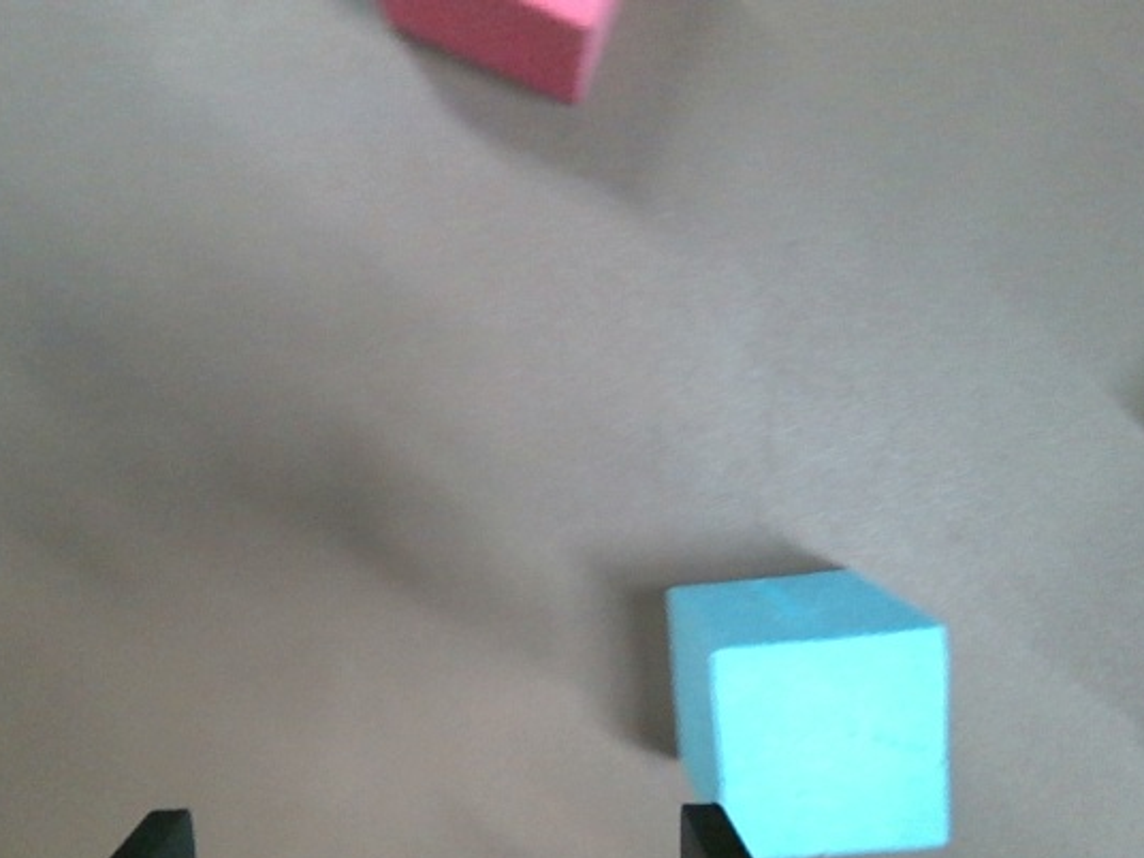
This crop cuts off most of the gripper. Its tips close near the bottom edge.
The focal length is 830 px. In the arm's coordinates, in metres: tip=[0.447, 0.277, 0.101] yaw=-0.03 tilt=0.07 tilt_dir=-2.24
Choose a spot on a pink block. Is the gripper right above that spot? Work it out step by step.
Pink block: pixel (543, 43)
Going straight down, the gripper lands at: (471, 645)
Offset right in the picture: about 0.023 m
Offset up in the picture: about 0.167 m
Picture right, in the arm's axes = (cos(yaw), sin(yaw)) = (cos(-0.03), sin(-0.03)) = (1.000, -0.030)
Picture up, in the arm's axes = (-sin(yaw), cos(yaw)) = (0.030, 1.000)
Move = offset right * picture right + offset up * picture up = 0.023 * (1.000, -0.030) + 0.167 * (0.030, 1.000) = (0.028, 0.166) m
Target = tip + move = (0.447, 0.277) + (0.028, 0.166) = (0.475, 0.443) m
Distance to move = sqrt(0.028^2 + 0.166^2) = 0.168 m
Lined up (within 0.02 m)? 0.168 >= 0.02, so no
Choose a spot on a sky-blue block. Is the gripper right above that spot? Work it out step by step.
Sky-blue block: pixel (809, 677)
Going straight down, the gripper lands at: (471, 645)
Offset right in the picture: about 0.089 m
Offset up in the picture: about 0.010 m (measured parallel to the ground, though from here the point appears below the landing spot)
Picture right, in the arm's axes = (cos(yaw), sin(yaw)) = (cos(-0.03), sin(-0.03)) = (1.000, -0.030)
Picture up, in the arm's axes = (-sin(yaw), cos(yaw)) = (0.030, 1.000)
Move = offset right * picture right + offset up * picture up = 0.089 * (1.000, -0.030) + 0.010 * (0.030, 1.000) = (0.089, 0.007) m
Target = tip + move = (0.447, 0.277) + (0.089, 0.007) = (0.536, 0.284) m
Distance to move = sqrt(0.089^2 + 0.007^2) = 0.089 m
Lined up (within 0.02 m)? 0.089 >= 0.02, so no
